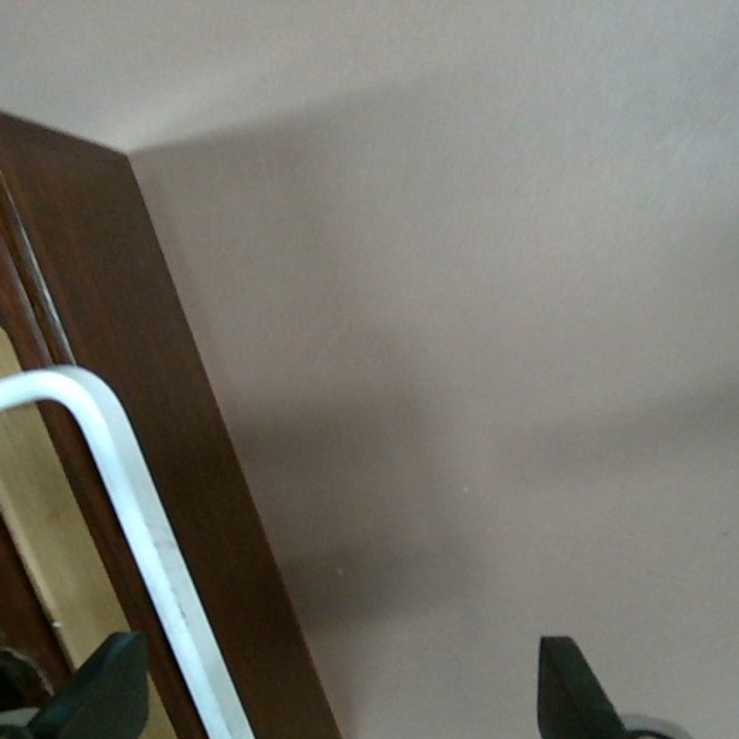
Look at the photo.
remaining TCP advance to the white handle located at x=78, y=388 ... 2.0cm
left-right and up-down from the gripper axis to the white handle located at x=78, y=388 ... left by 7.2cm, then up by 6.9cm
